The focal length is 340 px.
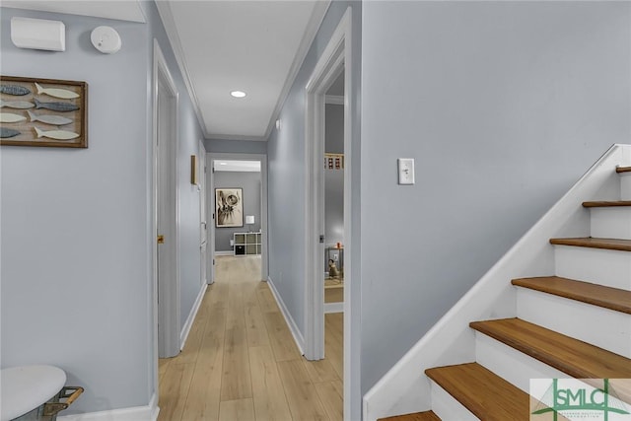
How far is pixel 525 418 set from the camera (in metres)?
1.15

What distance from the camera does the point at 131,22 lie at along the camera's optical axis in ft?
5.75

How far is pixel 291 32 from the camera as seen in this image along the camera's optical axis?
235 centimetres

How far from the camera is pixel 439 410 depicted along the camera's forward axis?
1.49m

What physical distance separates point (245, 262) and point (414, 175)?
6466 millimetres

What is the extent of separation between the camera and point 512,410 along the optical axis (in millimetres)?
1197

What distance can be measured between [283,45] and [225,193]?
266 inches

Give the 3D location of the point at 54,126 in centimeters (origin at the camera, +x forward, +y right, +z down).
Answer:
(167, -128, -41)

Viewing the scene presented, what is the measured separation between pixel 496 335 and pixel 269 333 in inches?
87.3

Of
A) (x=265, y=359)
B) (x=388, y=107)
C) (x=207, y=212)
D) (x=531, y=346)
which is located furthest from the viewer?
(x=207, y=212)

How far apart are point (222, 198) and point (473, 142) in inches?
311

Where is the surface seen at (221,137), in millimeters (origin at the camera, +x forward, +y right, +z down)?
(5547, -1537, -1191)

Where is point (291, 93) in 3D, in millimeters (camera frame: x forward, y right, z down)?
(3275, -233, -1131)

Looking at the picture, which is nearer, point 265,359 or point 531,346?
point 531,346

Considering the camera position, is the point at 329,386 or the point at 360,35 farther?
the point at 329,386

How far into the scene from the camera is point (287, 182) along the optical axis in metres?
3.54

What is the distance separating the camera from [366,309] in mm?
1530

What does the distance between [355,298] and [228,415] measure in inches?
42.0

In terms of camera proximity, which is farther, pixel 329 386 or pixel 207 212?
pixel 207 212

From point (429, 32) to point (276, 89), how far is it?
215cm

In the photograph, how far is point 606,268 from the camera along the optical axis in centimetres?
146

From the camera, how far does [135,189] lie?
1774mm

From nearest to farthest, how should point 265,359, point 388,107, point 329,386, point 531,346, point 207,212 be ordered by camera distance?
point 531,346, point 388,107, point 329,386, point 265,359, point 207,212
